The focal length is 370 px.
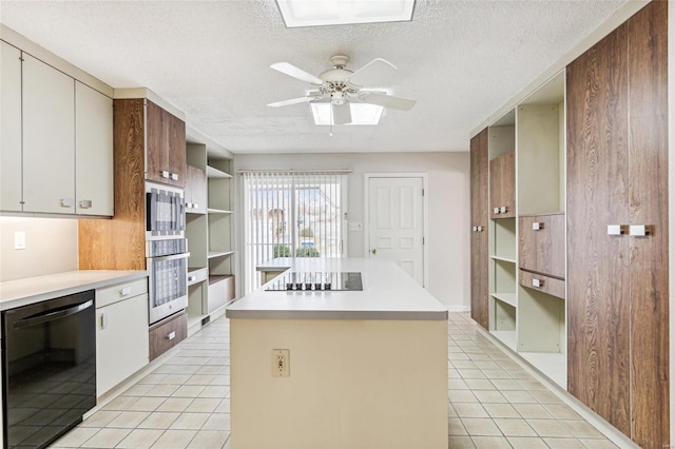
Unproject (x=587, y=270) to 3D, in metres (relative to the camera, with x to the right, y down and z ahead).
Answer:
(1.50, 0.27, 2.21)

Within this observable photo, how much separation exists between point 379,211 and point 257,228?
1.85 m

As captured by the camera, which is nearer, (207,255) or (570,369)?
(570,369)

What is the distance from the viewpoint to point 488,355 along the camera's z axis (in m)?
3.49

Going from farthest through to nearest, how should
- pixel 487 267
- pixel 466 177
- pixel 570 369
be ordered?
pixel 466 177 > pixel 487 267 > pixel 570 369

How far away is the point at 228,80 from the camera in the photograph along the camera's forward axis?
2822 mm

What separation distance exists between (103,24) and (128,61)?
1.61ft

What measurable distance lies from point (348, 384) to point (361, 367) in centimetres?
10

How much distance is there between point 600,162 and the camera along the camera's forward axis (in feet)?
6.88

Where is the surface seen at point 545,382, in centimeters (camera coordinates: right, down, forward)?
(157, 119, 279)

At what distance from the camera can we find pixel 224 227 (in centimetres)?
560

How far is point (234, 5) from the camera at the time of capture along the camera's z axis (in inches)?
73.2

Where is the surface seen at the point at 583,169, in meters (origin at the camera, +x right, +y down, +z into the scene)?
(1.50, -0.34, 2.25)

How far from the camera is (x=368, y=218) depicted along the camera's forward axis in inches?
217

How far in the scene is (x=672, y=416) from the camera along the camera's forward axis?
1608 mm

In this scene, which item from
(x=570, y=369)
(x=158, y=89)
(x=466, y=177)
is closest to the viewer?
(x=570, y=369)

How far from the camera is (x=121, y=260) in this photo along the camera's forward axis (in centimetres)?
299

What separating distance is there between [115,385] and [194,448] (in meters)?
0.95

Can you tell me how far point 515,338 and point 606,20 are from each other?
2678 millimetres

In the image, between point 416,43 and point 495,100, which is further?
point 495,100

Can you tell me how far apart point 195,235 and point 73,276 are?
194 cm

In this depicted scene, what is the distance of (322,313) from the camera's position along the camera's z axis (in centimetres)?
162

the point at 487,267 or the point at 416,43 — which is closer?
the point at 416,43
